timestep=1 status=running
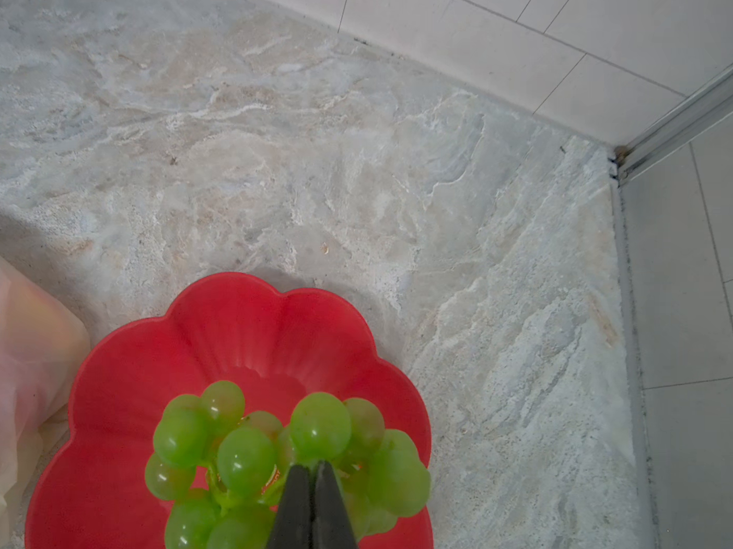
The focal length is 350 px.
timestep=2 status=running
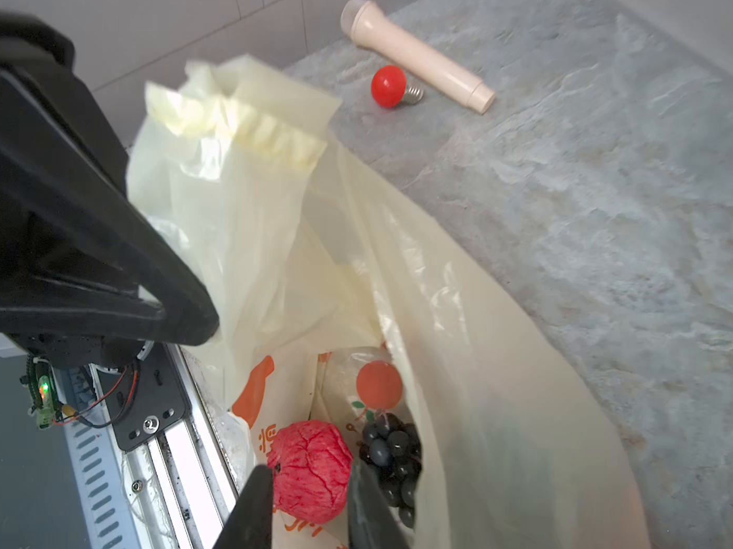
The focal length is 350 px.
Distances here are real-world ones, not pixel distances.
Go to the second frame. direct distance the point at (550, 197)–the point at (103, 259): 18.3 inches.
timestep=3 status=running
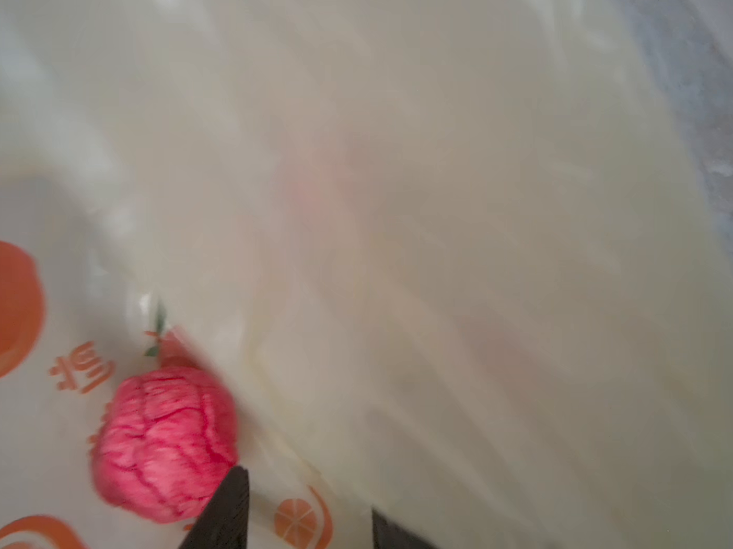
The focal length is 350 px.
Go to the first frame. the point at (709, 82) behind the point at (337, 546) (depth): 17.1 inches.
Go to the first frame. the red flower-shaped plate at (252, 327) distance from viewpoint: 11.0 inches.
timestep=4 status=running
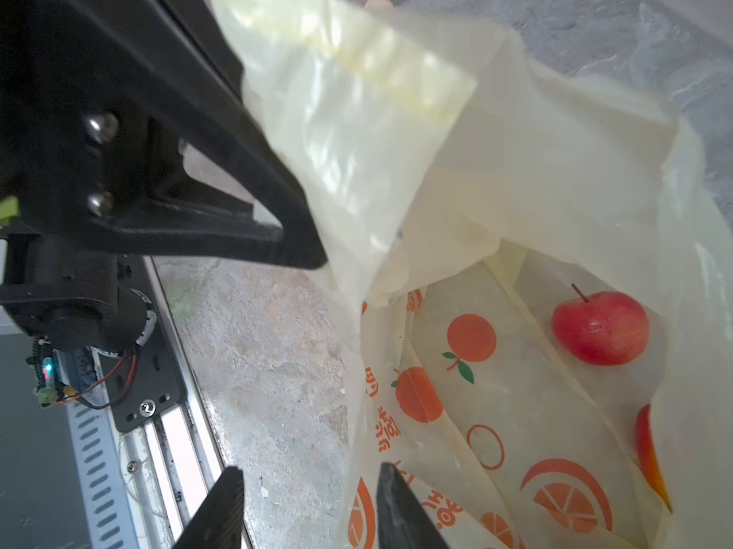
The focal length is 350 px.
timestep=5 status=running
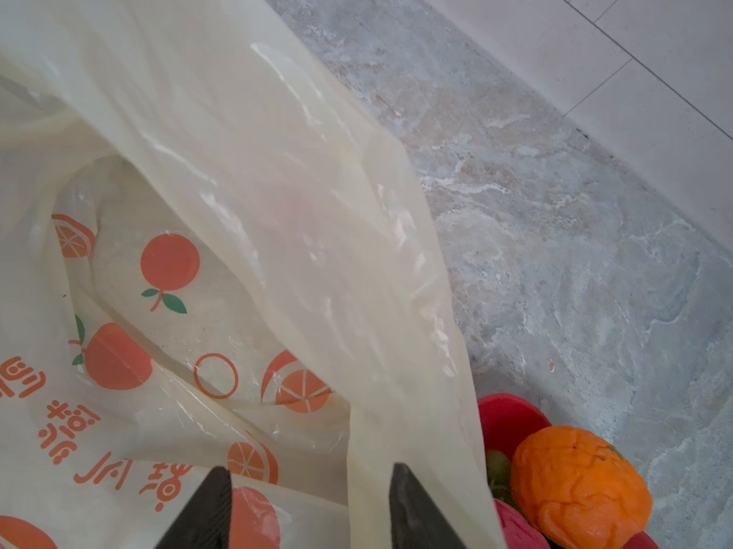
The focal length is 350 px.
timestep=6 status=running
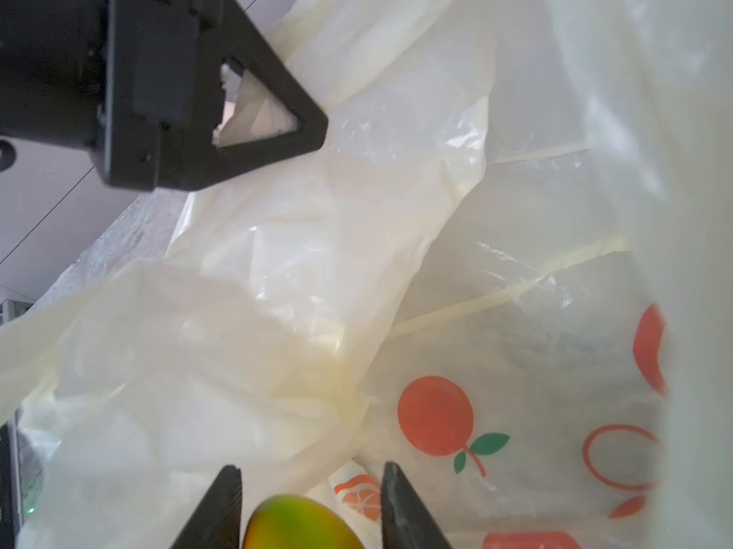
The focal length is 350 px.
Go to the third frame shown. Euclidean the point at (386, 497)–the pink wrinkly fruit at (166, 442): 4.6 inches.
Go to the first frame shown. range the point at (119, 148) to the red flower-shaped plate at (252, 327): 9.0 inches.
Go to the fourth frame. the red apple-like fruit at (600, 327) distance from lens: 13.2 inches.
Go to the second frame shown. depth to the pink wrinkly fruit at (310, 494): 9.9 inches.
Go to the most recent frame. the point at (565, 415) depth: 8.6 inches.
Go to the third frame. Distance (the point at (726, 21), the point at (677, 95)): 3.8 inches.
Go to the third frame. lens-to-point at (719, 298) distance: 14.4 inches.
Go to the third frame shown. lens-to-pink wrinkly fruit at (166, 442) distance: 5.7 inches.
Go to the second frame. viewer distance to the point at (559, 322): 15.3 inches.
